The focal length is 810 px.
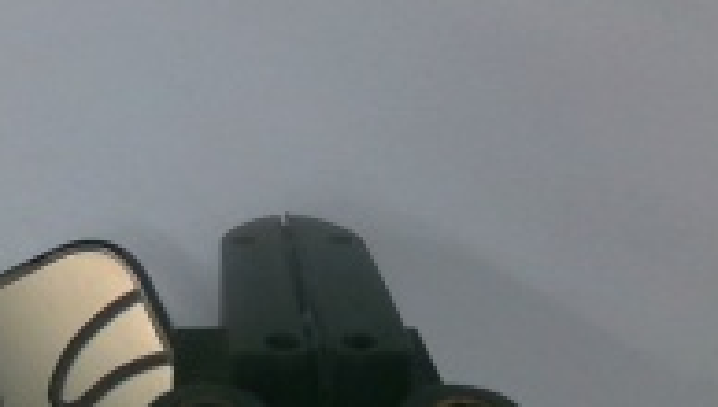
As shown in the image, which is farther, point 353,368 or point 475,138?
point 475,138

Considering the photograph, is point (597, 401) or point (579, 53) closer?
point (597, 401)

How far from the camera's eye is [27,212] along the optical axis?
11.6cm

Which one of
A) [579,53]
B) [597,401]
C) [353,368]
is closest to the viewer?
[353,368]

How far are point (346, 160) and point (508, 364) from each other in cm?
3.7

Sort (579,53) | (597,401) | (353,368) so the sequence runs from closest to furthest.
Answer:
(353,368) < (597,401) < (579,53)

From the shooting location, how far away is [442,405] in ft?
0.24

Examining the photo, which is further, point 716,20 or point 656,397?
point 716,20

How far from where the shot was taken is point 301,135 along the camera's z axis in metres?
0.12

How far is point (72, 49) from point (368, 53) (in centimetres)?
4.8

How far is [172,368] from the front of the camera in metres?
0.08

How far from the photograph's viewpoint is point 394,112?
4.92 inches

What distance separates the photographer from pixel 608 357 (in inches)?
4.36

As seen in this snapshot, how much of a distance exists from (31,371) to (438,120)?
0.229 feet

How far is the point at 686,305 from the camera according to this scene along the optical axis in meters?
0.11

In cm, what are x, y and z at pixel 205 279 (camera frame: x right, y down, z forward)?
(-2.0, 1.0, 10.2)

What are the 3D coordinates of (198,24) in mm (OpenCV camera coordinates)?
(-27, -30, 131)

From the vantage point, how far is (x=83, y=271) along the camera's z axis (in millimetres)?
98

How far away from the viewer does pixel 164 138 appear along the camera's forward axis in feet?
0.40

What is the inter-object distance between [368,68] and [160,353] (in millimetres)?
61

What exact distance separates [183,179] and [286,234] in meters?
0.03

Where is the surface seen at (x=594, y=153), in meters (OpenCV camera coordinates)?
(0.033, -0.007, 0.123)

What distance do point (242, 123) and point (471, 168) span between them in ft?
0.11
